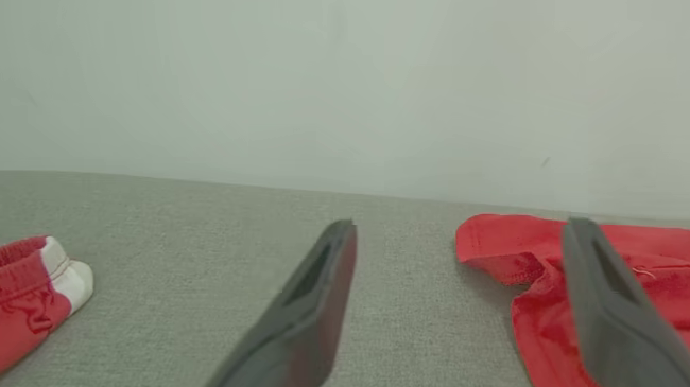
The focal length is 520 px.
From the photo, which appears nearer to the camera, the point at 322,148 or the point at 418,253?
the point at 418,253

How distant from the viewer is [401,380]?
261 millimetres

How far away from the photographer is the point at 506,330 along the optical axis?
29.8 centimetres

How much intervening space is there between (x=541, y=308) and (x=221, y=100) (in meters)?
0.45

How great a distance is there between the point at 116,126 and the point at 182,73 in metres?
0.10

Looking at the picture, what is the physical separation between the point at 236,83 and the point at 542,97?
353 millimetres

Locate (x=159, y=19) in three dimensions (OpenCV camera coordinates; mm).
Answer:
(-188, -181, 594)

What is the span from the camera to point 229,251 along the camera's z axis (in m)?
0.37

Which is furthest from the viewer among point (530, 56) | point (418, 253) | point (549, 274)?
point (530, 56)

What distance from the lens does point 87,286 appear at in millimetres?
320

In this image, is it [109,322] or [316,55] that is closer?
[109,322]

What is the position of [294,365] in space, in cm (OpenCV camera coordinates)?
(-0.7, 2.6, 7.9)

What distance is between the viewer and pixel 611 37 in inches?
21.98

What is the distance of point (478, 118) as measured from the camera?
60.8 cm

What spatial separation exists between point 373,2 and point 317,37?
71 millimetres

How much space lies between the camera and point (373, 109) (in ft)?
2.02

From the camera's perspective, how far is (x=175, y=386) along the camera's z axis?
26.0 centimetres

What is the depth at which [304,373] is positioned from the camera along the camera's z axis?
82mm

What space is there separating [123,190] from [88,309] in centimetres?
17.5

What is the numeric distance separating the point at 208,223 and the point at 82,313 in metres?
0.12

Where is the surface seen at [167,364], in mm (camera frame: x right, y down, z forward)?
(-87, 86, 274)

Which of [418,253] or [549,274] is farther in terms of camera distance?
[418,253]

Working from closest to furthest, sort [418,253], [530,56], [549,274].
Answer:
1. [549,274]
2. [418,253]
3. [530,56]
